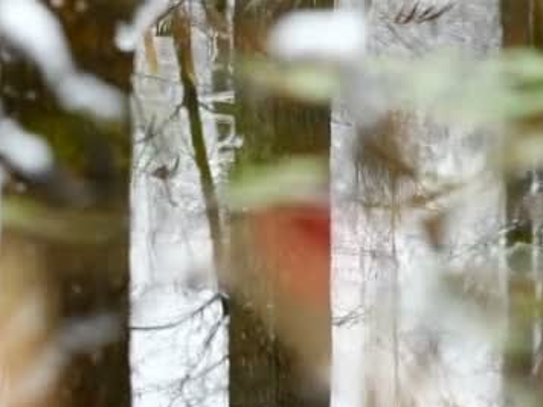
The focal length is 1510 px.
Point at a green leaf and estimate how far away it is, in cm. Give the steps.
Pixel: (276, 183)
Endpoints: (223, 195), (327, 173)
Size in the image = sqrt((327 - 223)**2 + (195 - 173)**2) = 106 px
True size ~ 5.5 cm
Depth = focal length * true size / size in the image = 1510 * 5.5 / 106 = 78.3 cm
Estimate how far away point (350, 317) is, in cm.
80.3
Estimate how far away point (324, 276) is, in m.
0.78
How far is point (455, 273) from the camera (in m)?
0.81
